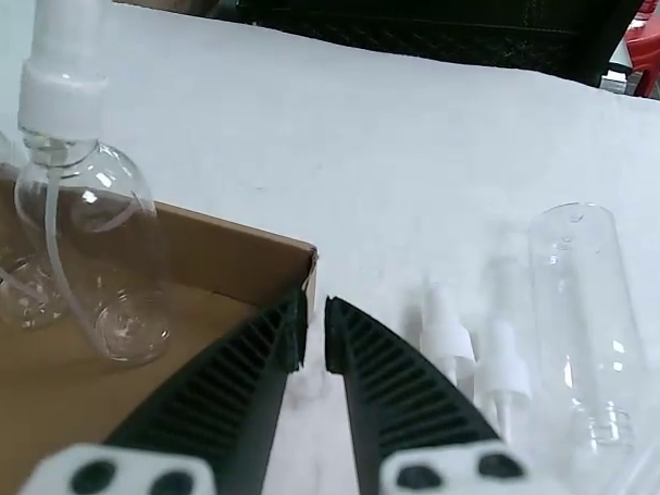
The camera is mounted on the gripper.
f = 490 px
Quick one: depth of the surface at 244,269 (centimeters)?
It's about 22.0 cm away.
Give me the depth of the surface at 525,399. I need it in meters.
It's about 0.205 m away.
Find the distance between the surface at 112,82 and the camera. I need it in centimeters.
About 36.2 cm from the camera.
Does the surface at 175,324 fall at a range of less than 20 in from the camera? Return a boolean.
True
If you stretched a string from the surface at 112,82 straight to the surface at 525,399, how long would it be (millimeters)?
About 341 mm.
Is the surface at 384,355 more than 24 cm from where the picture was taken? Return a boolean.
False
